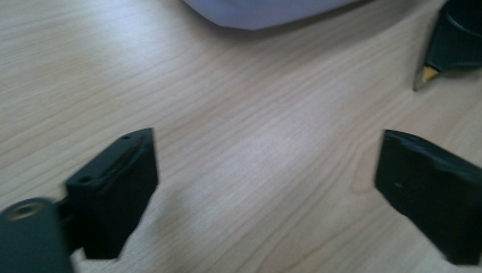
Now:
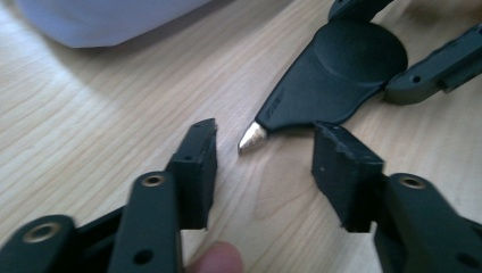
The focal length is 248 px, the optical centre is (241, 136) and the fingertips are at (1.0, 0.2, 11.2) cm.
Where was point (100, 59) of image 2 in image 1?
[229, 39]
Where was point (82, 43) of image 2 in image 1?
[228, 24]
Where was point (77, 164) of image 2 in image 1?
[210, 115]
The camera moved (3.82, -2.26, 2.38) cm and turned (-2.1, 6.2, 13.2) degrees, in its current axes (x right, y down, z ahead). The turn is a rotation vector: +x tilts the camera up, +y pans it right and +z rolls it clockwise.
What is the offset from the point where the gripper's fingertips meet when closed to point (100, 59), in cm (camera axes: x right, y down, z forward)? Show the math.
Match in image 1: (229, 39)
Lens distortion: small
Corrected for the turn = (229, 39) rotated by (2.1, -6.2, -13.2) degrees = (178, 35)
Disparity in x = 178 − 100 = 78 px
Pixels from centre = 178 − 241 = -63 px
Depth = (focal length × move right − pixels from centre × move ahead) / disparity = (248 × 3.82 − (-63) × 2.38) / 78 = (947.36 − (-149.94)) / 78 = 1097.3 / 78 = 14.1 cm
Right of the camera = (x − centre x) × depth / focal length = (100 − 241) × 14.1 / 248 = -8.0 cm
Down from the camera = (y − centre y) × depth / focal length = (59 − 136) × 14.1 / 248 = -4.4 cm
Offset = (right, down, depth) − fingertips = (-8.0, -4.4, 14.1) − (1.0, 0.2, 11.2) = (-9.0, -4.6, 2.9) cm
Between the fingers? no
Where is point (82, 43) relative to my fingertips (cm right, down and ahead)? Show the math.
Match in image 1: (228, 24)
Lens distortion: small
Corrected for the turn = (228, 24) rotated by (2.1, -6.2, -13.2) degrees = (173, 20)
Disparity in x = 173 − 82 = 91 px
Pixels from centre = 173 − 241 = -68 px
Depth = (focal length × move right − pixels from centre × move ahead) / disparity = (248 × 3.82 − (-68) × 2.38) / 91 = (947.36 − (-161.84)) / 91 = 1109.2 / 91 = 12.2 cm
Right of the camera = (x − centre x) × depth / focal length = (82 − 241) × 12.2 / 248 = -7.8 cm
Down from the camera = (y − centre y) × depth / focal length = (43 − 136) × 12.2 / 248 = -4.6 cm
Offset = (right, down, depth) − fingertips = (-7.8, -4.6, 12.2) − (1.0, 0.2, 11.2) = (-8.8, -4.8, 1.0) cm
Between the fingers? no
